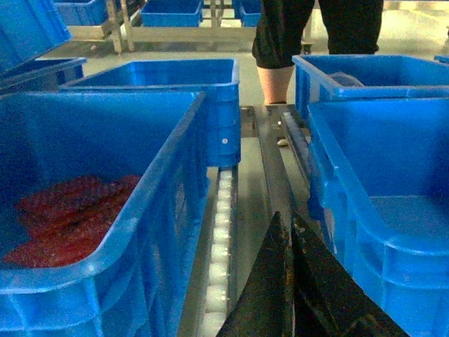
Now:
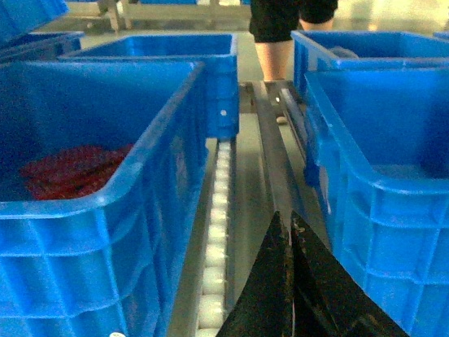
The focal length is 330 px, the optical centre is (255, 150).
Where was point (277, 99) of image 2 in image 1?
[279, 123]
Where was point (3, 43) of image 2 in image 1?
[4, 73]
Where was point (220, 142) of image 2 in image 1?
[221, 170]
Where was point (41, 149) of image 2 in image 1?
[39, 180]
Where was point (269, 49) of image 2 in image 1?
[271, 72]
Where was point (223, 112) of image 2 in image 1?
[224, 141]
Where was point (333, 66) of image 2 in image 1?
[335, 95]
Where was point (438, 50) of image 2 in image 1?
[440, 74]
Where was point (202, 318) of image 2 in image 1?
out of view
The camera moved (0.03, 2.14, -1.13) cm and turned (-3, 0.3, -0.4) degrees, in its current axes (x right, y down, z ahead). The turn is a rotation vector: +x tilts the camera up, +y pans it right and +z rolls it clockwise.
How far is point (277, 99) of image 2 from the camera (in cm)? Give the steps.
Match in image 1: (279, 123)
Lens distortion: small
With the camera's turn undone = (279, 123) rotated by (3, -0.3, 0.4) degrees = (278, 106)
Disparity in y = 106 - 99 = 7 px, too small to triangulate
Estimated depth ~ 93.5 cm
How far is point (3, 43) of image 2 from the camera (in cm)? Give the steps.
Match in image 1: (4, 73)
Lens distortion: small
With the camera's turn undone = (4, 73) rotated by (3, -0.3, 0.4) degrees = (-2, 52)
Disparity in y = 52 - 43 = 9 px, too small to triangulate
Estimated depth ~ 66.0 cm
